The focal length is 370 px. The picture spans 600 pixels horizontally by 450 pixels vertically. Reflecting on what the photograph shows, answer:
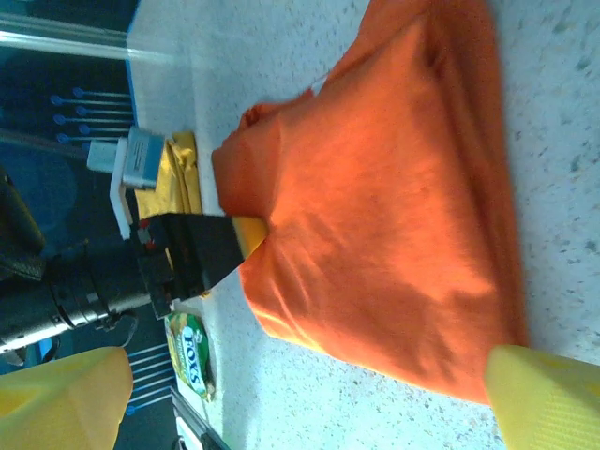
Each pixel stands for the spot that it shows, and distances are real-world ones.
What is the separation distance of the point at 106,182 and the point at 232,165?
1.766 feet

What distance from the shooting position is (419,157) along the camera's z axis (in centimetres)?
17.5

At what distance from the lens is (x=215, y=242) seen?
0.27 meters

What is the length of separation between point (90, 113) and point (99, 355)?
0.79 metres

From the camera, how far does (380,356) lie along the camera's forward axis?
0.702 ft

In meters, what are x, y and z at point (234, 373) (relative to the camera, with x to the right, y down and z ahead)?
(-0.085, 0.185, 0.467)

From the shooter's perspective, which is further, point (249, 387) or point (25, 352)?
point (249, 387)

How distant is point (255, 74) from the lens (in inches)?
12.86

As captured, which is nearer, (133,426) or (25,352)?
(25,352)

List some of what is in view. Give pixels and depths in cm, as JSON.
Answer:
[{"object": "yellow t-shirt", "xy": [183, 179], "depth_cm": 48.0}, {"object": "orange t-shirt", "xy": [394, 216], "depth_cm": 19.5}]

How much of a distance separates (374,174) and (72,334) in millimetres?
723

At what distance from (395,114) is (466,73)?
0.04 m

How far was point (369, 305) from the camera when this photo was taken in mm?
220

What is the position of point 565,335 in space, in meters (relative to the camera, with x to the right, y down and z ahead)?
(0.110, 0.044, 0.151)

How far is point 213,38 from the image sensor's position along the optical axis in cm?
38.8

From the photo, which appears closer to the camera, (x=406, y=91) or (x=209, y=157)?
(x=406, y=91)

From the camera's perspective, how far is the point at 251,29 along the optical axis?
322 mm

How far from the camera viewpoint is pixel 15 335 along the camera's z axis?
0.23 m
